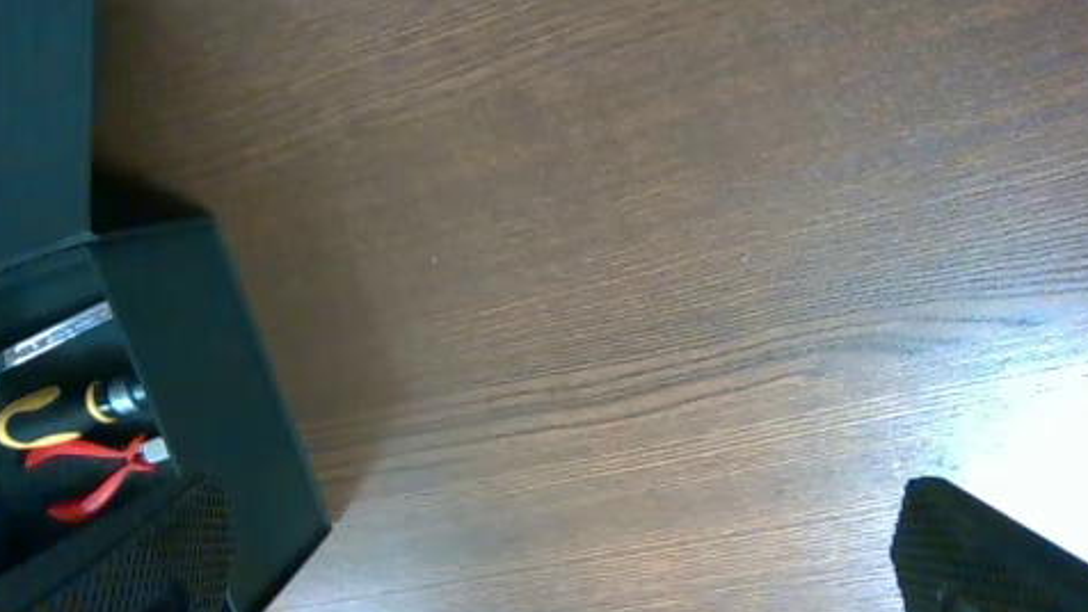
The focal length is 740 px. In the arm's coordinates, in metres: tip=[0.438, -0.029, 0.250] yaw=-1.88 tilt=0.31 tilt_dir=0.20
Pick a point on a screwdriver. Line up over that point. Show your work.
Screwdriver: at (49, 416)
Spot straight below the gripper: (650, 231)
Gap right in the picture ≈ -0.308 m
Gap up in the picture ≈ -0.103 m
Picture right, in the arm's axes = (cos(yaw), sin(yaw)) = (cos(-1.88), sin(-1.88)) = (-0.304, -0.953)
Picture up, in the arm's axes = (-sin(yaw), cos(yaw)) = (0.953, -0.304)
Move = gap right × picture right + gap up × picture up = -0.308 × (-0.304, -0.953) + (-0.103) × (0.953, -0.304) = (-0.005, 0.325) m
New position = tip + move = (0.438, -0.029) + (-0.005, 0.325) = (0.433, 0.296) m
Distance to move = √((-0.005)² + 0.325²) = 0.325 m
Lined up before the move (within 0.02 m)? 0.325 ≥ 0.02, so no
